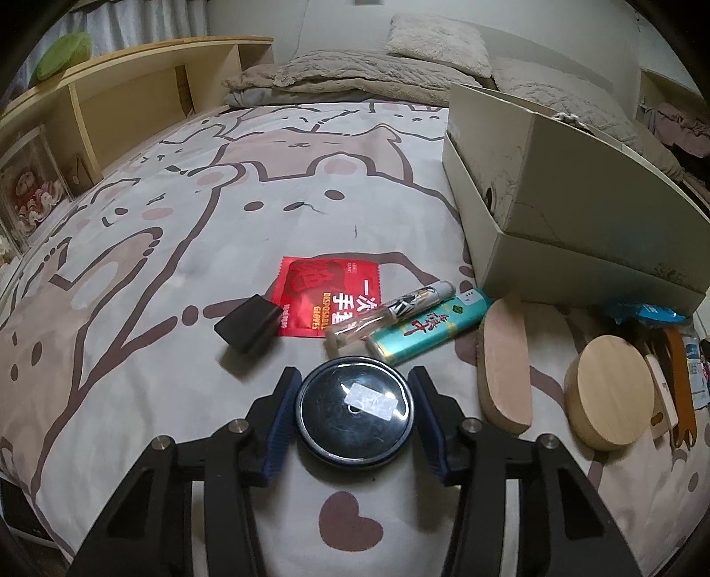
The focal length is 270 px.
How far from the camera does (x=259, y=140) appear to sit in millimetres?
405

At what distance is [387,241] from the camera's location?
0.200 metres

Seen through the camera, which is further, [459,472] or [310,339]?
[310,339]

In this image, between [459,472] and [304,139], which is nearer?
[459,472]

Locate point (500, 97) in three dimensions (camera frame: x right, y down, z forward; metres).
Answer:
(0.191, -0.266, 0.235)

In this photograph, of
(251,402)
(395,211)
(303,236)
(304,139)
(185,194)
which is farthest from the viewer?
(304,139)

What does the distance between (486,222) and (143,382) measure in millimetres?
225

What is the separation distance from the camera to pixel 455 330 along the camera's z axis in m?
0.140

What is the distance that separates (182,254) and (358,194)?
0.172 metres

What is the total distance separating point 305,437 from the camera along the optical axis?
93 millimetres

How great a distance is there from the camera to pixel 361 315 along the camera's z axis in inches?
5.40

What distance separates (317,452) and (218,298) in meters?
0.115

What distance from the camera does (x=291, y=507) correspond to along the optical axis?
0.274 feet

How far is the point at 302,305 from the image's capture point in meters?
0.153

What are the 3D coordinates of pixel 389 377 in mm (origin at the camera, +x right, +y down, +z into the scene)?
(15, 30, 108)

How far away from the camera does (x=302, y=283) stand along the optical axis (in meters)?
0.164

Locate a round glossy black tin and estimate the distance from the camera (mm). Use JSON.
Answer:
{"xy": [355, 411], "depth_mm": 99}

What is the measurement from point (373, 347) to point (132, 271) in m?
0.207
